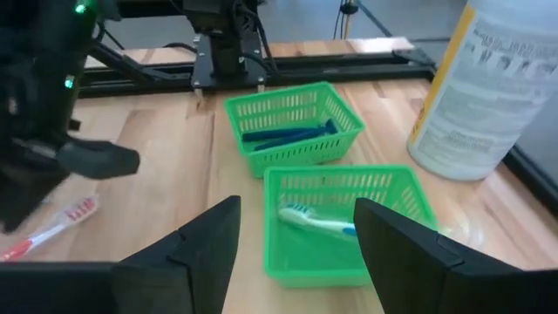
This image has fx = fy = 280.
1. In this image, how far are the gripper's fingertips from the slim blue-and-white toothbrush? No need to be exact.
About 7 inches.
